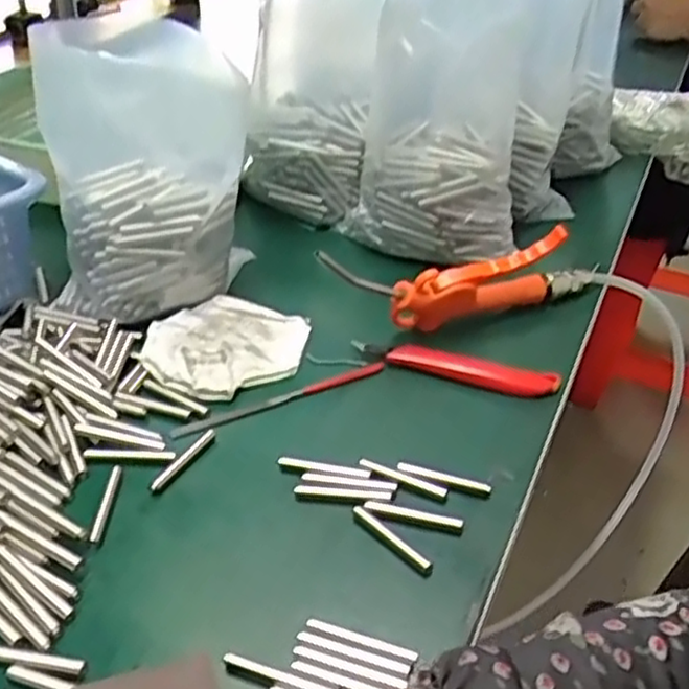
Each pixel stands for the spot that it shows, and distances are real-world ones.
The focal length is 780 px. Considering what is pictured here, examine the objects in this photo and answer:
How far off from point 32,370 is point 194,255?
144 millimetres

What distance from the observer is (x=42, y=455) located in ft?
1.619

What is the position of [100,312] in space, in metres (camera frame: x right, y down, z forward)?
(-0.192, -0.025, 0.616)

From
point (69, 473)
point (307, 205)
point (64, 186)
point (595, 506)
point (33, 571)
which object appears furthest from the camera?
point (595, 506)

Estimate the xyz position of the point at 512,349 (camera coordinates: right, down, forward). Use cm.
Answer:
(14.6, 0.5, 66.9)

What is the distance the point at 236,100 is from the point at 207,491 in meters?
0.271

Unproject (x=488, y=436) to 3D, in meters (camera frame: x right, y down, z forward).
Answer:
(0.099, 0.063, 0.528)

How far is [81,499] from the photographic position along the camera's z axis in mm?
466

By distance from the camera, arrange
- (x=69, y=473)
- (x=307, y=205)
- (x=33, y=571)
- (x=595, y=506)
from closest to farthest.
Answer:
(x=33, y=571) < (x=69, y=473) < (x=307, y=205) < (x=595, y=506)

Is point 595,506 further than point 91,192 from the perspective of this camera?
Yes

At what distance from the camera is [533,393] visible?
22.16 inches

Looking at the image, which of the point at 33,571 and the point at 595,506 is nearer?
the point at 33,571

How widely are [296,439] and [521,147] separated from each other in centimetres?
38.2

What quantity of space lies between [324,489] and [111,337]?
0.725 ft

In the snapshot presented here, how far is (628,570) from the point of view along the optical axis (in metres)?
1.368

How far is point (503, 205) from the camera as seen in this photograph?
692 mm

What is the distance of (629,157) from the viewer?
0.915 metres

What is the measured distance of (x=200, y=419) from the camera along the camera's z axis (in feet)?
1.734

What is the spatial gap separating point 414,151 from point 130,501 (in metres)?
0.395

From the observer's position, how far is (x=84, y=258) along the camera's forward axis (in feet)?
1.948

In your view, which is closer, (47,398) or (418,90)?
(47,398)

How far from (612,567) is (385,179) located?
38.26 inches

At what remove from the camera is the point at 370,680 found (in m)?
0.373
